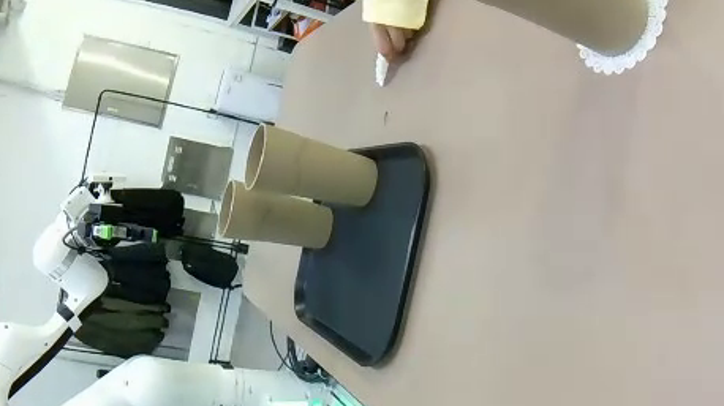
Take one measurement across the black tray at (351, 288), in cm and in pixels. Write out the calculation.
Actual size ≈ 26.5 cm
Opposite edges: (338, 346), (385, 146)
Apparent size = √((385 − 338)² + (346 − 146)²) = 205 px
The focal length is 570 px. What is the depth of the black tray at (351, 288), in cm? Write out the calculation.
Depth = focal length × actual size / apparent size = 570 × 26.5 / 205 = 73.7 cm
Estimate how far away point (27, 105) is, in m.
3.936
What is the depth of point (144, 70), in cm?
414.3
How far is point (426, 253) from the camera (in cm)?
59.3
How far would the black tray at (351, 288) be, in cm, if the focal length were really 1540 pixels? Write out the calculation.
Depth = focal length × actual size / apparent size = 1540 × 26.5 / 205 = 199.1 cm
